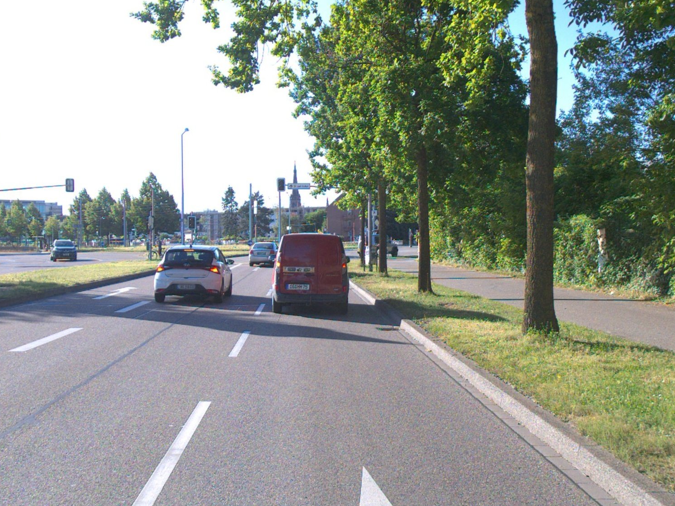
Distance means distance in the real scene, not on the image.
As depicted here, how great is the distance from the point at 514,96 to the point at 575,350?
1021 cm

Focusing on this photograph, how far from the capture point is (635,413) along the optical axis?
607cm

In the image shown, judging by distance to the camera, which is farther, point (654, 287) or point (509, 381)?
point (654, 287)

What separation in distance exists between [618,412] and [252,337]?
24.2 ft

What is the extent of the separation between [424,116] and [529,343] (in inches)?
499

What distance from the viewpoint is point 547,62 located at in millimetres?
10731

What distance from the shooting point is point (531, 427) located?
6430mm

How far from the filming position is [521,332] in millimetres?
10753

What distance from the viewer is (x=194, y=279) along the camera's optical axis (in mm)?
17846

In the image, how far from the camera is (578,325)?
12654mm

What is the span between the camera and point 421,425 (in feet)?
21.1

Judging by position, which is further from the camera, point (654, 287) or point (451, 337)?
point (654, 287)

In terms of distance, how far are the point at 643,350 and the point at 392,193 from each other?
23287 mm

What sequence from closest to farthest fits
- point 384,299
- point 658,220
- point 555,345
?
point 555,345 → point 658,220 → point 384,299

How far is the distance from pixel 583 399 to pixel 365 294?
1651cm

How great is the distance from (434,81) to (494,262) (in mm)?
14206

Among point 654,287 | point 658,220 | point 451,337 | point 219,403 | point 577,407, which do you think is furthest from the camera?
point 654,287

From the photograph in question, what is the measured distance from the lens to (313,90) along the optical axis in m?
30.5

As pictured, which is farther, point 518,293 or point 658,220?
point 518,293

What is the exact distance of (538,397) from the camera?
6978mm

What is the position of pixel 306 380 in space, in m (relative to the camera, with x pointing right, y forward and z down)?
(-0.36, 8.51, 1.42)

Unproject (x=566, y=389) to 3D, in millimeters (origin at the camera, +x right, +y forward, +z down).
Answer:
(2189, 7032, 1240)

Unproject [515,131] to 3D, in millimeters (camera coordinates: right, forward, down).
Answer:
(4412, 18214, -2874)
